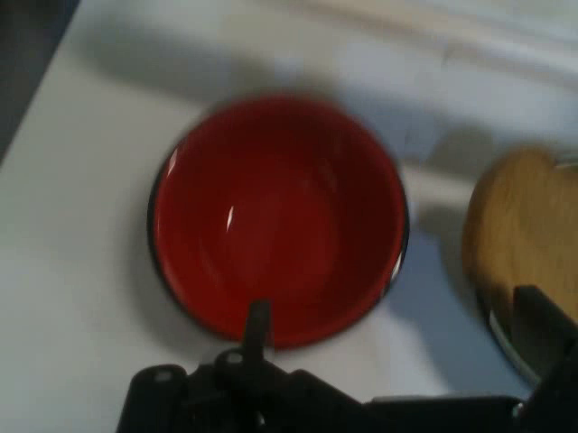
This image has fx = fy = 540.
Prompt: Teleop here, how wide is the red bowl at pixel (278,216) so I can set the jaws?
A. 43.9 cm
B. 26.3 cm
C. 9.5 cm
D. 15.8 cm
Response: D

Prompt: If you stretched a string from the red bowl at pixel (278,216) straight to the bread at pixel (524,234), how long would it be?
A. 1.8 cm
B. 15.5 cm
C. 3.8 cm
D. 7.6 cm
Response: B

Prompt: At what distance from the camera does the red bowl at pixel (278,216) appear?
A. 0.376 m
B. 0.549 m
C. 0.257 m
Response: A

